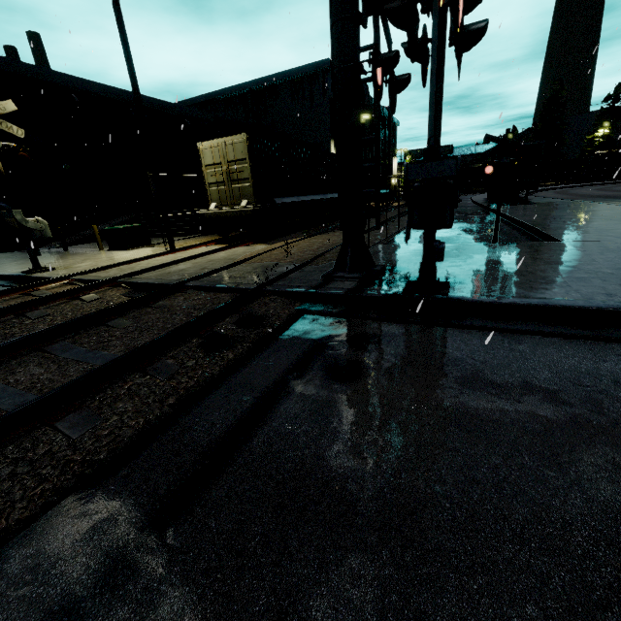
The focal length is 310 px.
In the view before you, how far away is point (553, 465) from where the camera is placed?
2.15 meters

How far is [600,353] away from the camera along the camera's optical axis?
3428 mm

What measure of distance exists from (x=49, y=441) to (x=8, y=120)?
2628 centimetres

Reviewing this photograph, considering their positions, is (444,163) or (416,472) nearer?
(416,472)

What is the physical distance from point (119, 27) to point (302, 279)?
1160 cm

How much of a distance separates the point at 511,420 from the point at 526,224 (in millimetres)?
12068

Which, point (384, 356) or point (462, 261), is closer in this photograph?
point (384, 356)

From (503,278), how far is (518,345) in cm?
214

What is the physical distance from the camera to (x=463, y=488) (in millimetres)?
2043

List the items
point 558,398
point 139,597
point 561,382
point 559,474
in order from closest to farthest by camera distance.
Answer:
point 139,597, point 559,474, point 558,398, point 561,382

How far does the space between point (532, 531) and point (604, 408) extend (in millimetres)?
1567

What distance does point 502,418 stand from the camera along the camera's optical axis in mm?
2613

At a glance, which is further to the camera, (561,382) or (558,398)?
(561,382)

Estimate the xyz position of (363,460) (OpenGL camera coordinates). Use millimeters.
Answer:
(396, -1122, -2324)

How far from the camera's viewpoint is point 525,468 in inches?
84.6

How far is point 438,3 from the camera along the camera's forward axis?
3529 millimetres

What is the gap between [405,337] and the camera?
4199 mm

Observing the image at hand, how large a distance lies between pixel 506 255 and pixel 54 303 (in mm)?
10269

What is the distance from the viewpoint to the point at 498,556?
166 centimetres

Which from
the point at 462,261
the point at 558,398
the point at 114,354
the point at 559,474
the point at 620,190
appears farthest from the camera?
the point at 620,190

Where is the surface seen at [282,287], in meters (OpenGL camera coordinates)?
(-0.53, 0.44, -5.97)

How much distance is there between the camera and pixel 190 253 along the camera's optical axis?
11.6 m

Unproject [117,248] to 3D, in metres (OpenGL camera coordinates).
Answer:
(-8.94, 2.86, -14.41)
